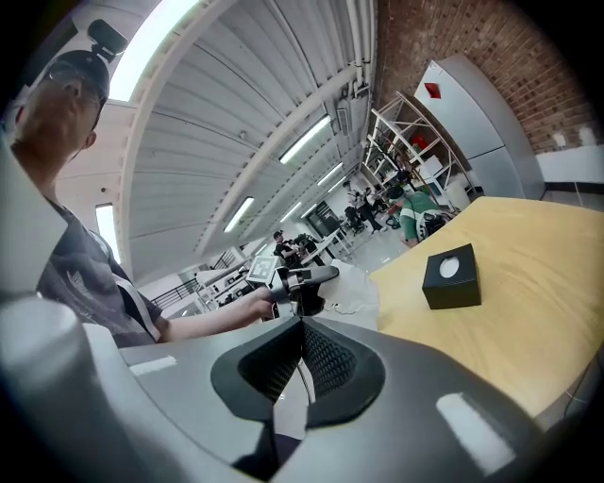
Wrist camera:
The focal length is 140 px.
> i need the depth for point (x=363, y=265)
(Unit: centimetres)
268.4
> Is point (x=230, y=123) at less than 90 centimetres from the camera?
no
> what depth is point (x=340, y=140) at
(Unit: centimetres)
348.4
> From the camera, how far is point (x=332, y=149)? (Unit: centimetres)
372.5
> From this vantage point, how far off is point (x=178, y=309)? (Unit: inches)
210.3
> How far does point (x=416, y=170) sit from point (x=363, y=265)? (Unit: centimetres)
188.7
